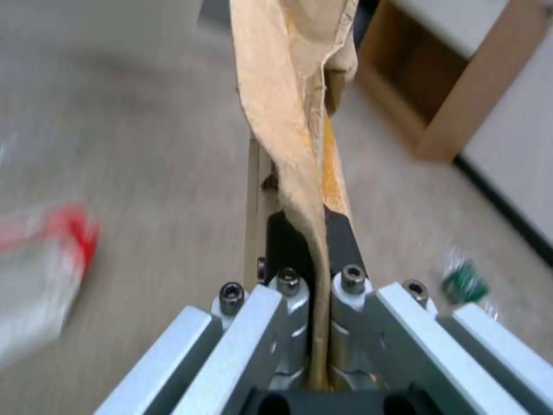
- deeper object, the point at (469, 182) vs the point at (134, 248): point at (469, 182)
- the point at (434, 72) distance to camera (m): 1.078
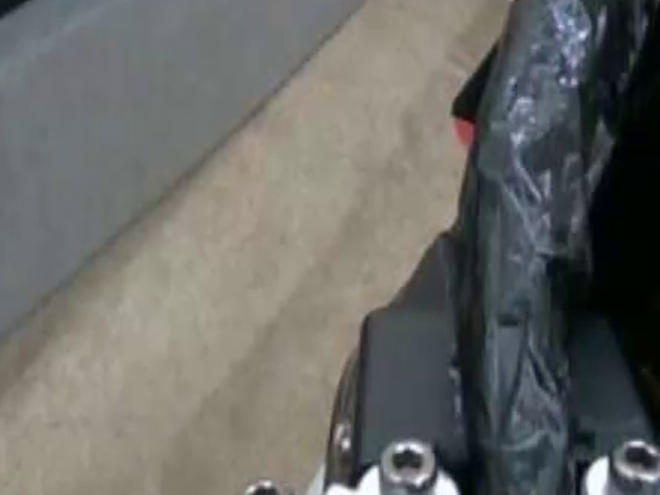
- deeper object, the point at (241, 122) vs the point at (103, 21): point at (241, 122)
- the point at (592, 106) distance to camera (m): 0.111
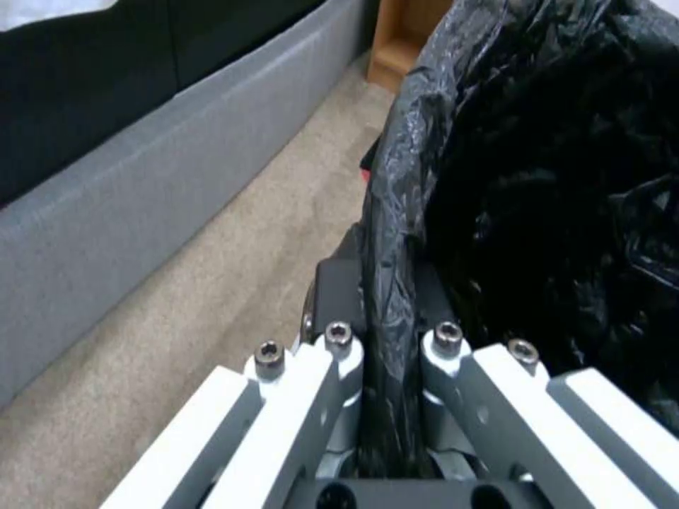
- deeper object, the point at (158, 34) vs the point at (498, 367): point at (158, 34)
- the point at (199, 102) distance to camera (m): 0.518
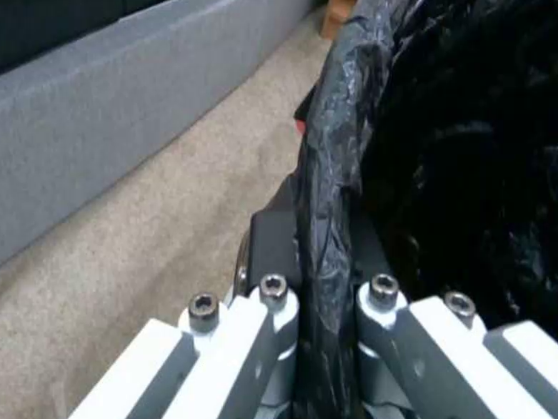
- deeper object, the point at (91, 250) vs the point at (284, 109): point at (284, 109)
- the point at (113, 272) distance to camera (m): 0.475
